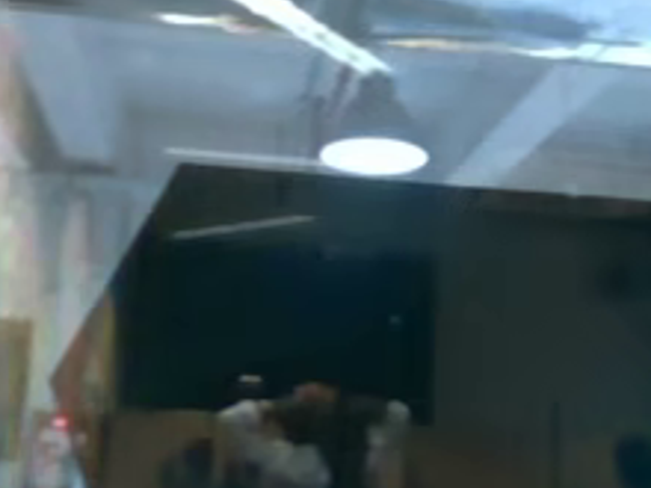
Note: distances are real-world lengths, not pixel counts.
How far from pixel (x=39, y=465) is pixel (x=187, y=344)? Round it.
0.16 meters
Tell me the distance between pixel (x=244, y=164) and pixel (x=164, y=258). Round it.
0.11 meters
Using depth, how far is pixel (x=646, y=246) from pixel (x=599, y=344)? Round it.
0.11 meters
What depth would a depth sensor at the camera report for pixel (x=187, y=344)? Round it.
0.84 meters
